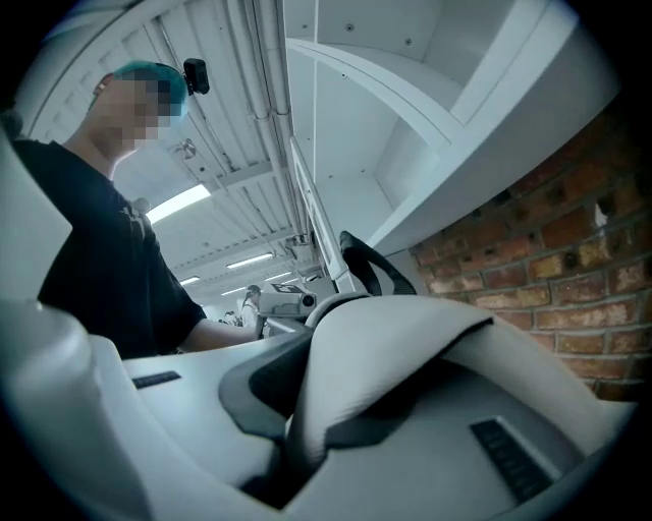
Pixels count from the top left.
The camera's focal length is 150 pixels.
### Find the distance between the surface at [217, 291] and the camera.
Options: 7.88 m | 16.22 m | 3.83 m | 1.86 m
3.83 m

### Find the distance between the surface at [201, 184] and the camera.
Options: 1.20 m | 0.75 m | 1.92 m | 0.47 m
1.20 m

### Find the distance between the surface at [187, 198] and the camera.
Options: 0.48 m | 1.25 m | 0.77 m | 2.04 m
1.25 m

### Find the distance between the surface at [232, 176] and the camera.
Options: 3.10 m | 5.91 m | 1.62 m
1.62 m

